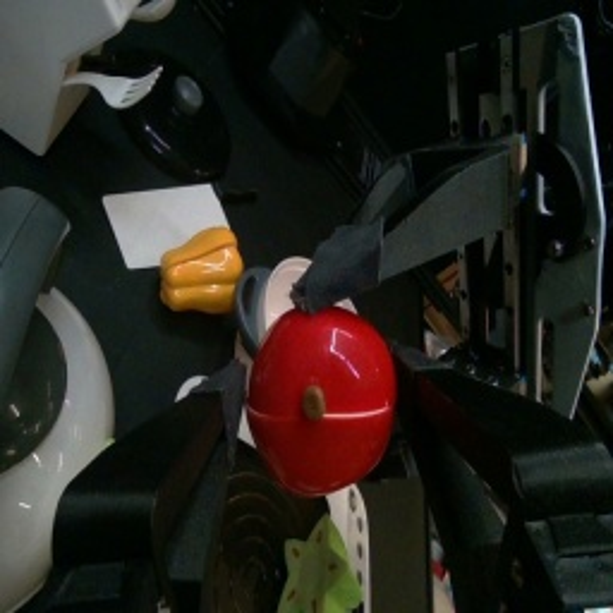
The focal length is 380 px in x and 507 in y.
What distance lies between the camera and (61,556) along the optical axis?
68 millimetres

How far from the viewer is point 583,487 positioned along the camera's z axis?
72 mm

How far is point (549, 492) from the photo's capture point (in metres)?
0.071

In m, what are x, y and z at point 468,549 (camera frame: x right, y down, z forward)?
(0.043, 0.049, 0.100)

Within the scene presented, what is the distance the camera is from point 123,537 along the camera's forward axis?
0.223 ft

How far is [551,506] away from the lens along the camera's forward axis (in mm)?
72

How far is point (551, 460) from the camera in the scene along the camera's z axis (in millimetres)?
73

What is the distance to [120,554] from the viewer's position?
68mm

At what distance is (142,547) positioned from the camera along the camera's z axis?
2.68 inches

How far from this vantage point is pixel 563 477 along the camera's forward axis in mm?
72
